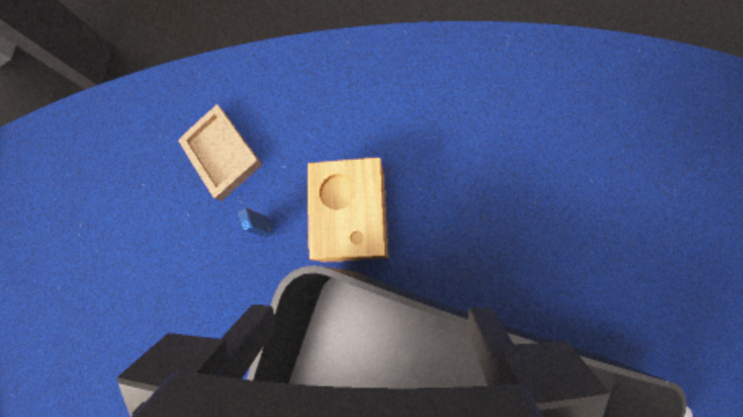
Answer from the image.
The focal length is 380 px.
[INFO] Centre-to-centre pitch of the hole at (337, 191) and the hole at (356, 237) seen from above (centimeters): 3.7
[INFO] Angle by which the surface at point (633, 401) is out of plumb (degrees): 0
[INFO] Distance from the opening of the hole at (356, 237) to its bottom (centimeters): 0.5
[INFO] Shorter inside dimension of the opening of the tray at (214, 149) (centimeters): 3.8
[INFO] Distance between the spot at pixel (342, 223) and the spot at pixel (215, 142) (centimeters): 16.2
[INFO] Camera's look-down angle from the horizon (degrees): 78
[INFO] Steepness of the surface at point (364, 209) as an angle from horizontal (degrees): 0
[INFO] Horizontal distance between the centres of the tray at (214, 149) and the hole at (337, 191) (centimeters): 13.3
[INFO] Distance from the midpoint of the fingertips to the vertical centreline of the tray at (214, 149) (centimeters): 20.4
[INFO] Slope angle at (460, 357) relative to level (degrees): 0
